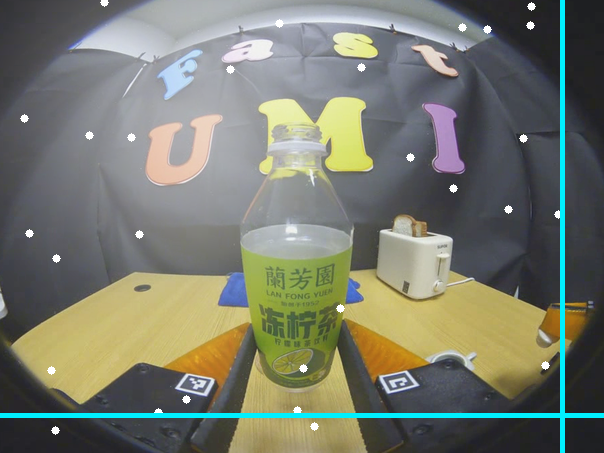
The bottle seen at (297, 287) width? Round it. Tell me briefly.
Around 0.05 meters, I'd say.
